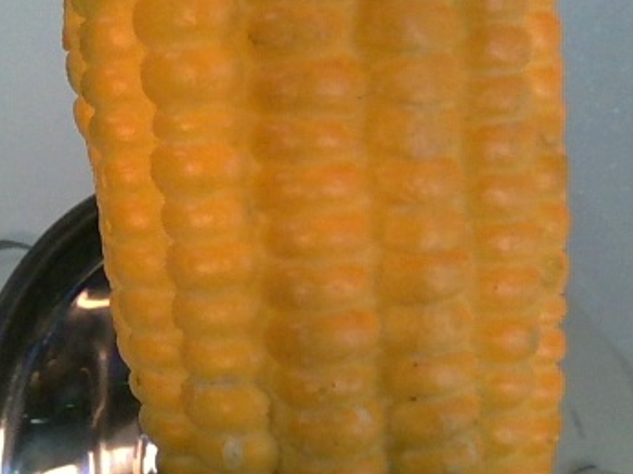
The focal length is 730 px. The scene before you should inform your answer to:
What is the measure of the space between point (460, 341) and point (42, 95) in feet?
1.539

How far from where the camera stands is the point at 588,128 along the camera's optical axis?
0.947ft

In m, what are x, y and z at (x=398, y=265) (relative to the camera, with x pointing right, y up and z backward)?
(0.007, -0.002, -0.060)

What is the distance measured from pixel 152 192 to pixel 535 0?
1.45 inches

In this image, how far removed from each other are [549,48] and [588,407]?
0.778 ft

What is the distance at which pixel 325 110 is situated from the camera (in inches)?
2.33

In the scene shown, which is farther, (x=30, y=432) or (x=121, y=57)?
(x=30, y=432)

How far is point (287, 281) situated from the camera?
6.0cm

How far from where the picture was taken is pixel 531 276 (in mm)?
64

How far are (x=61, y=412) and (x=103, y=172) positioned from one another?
0.846ft

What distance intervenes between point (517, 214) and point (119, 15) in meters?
0.038

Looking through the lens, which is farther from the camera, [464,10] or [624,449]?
[624,449]

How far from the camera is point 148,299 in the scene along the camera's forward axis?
64 mm

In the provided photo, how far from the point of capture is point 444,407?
61 millimetres

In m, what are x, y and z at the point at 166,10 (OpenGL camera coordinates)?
(-0.012, 0.019, -0.061)

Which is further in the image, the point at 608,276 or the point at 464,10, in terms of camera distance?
the point at 608,276

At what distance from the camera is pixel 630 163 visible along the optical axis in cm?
27.9

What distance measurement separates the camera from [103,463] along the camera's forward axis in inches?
11.72

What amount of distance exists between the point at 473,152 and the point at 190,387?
0.104ft

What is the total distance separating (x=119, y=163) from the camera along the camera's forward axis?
6.3 cm

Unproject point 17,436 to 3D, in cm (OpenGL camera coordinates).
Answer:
(-12.3, -8.2, -29.0)
